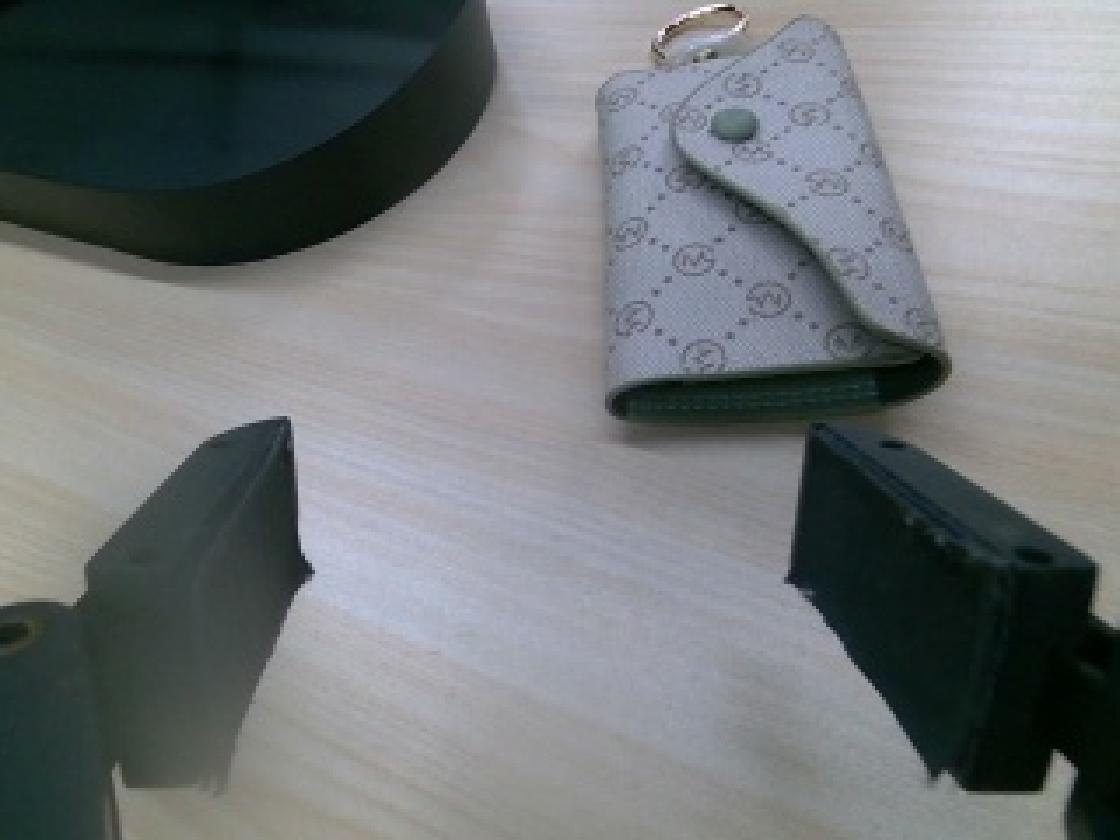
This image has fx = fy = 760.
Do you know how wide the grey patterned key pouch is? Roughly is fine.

Best guess: 6 cm.

